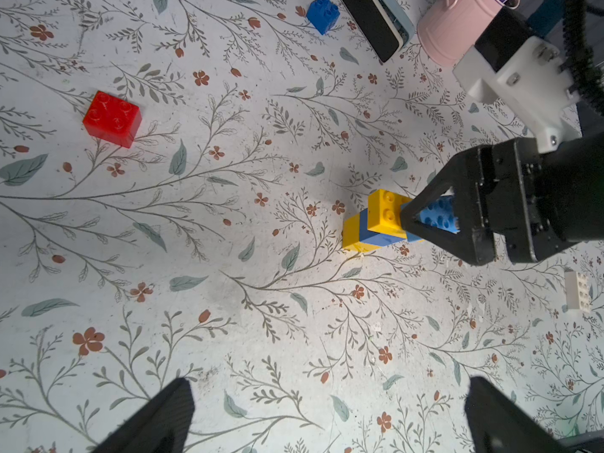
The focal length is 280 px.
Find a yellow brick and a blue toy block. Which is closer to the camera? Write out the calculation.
Yellow brick: at (385, 202), depth ≈ 24.4 cm
Blue toy block: at (323, 11), depth ≈ 37.4 cm
Comparison: 24.4 < 37.4
Closer to the camera: yellow brick
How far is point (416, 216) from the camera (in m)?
0.221
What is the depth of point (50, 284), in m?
0.216
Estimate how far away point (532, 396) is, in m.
0.419
